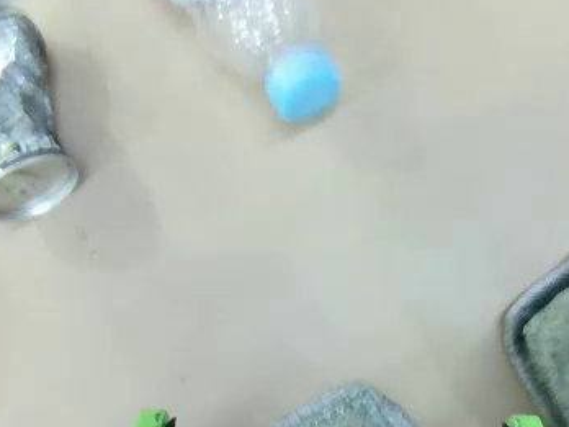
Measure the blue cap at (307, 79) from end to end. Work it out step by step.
True size ≈ 3.1 cm
Endpoints: (272, 100), (334, 65)
Apparent size = √((334 - 272)² + (100 - 65)²) = 71 px
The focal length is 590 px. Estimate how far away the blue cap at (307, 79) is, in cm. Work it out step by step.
Depth = focal length · true size / apparent size = 590 · 3.1 / 71 = 25.8 cm
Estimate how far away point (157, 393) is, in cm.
27.7
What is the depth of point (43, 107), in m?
0.28
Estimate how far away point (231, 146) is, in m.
0.28
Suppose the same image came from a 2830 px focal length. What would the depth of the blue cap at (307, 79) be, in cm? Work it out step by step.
Depth = focal length · true size / apparent size = 2830 · 3.1 / 71 = 123.6 cm
